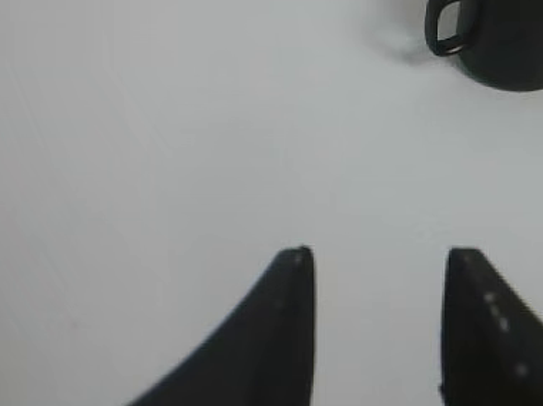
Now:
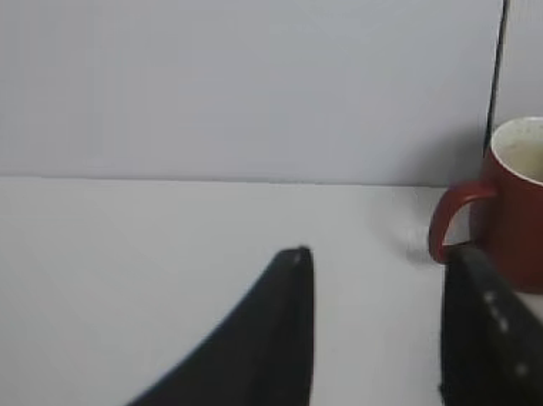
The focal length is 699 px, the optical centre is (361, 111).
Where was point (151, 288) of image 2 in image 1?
out of view
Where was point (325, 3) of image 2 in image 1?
out of view
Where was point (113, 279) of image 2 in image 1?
out of view
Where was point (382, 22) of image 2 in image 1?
out of view
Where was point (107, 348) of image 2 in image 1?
[161, 7]
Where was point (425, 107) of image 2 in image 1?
out of view
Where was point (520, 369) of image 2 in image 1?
on the gripper
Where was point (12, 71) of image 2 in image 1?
out of view
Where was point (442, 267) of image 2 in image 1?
out of view
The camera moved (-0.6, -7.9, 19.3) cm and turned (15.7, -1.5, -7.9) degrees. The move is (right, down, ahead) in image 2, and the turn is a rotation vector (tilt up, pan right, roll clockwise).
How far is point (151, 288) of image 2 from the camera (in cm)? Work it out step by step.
Same point in image 1: out of view, so can't triangulate
Depth ≈ 43.4 cm
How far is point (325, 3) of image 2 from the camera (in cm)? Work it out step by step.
Same point in image 1: out of view, so can't triangulate
Depth ≈ 46.0 cm
